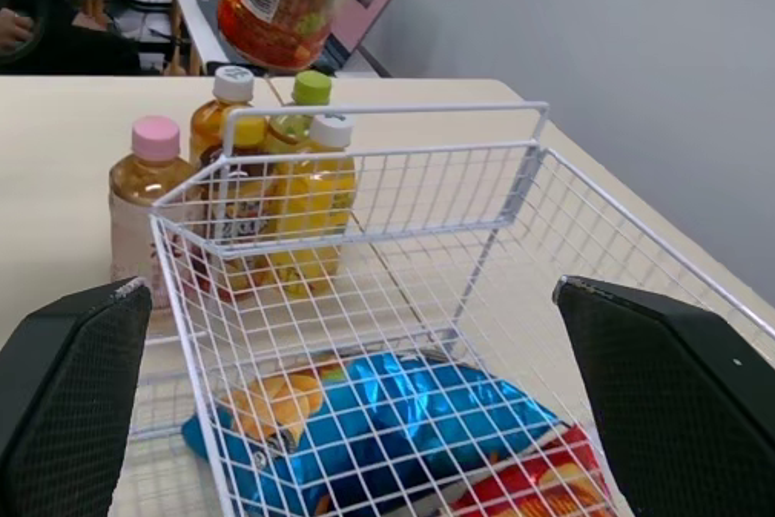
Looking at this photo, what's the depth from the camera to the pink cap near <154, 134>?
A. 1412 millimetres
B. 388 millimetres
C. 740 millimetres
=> B
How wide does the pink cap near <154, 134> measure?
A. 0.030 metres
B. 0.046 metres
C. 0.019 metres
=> A
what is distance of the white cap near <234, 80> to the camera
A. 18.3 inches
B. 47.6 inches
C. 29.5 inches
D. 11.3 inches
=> A
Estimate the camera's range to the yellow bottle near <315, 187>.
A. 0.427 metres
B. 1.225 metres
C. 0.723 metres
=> A
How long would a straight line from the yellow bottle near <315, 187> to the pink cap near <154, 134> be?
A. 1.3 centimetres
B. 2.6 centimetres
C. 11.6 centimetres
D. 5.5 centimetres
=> C
